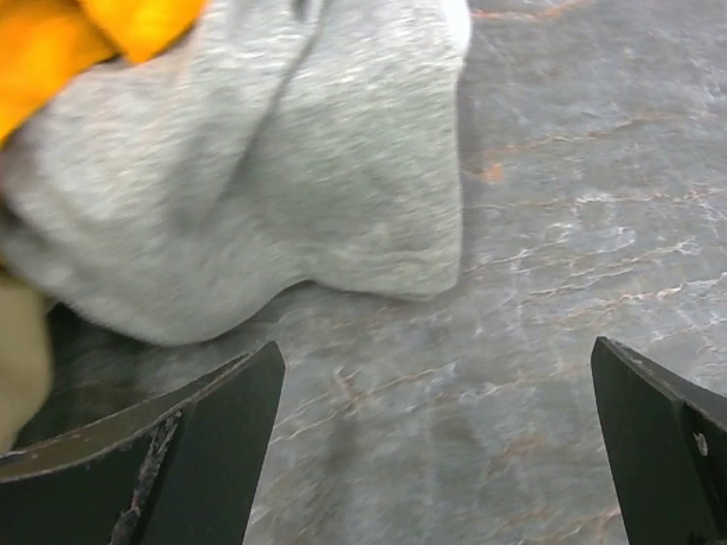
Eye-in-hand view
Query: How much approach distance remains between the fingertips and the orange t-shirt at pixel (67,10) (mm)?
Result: 84
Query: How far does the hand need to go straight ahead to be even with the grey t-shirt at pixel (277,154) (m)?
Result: 0.058
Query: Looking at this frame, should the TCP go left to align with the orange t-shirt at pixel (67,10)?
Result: yes
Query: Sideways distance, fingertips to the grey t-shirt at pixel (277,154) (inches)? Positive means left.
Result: 1.9
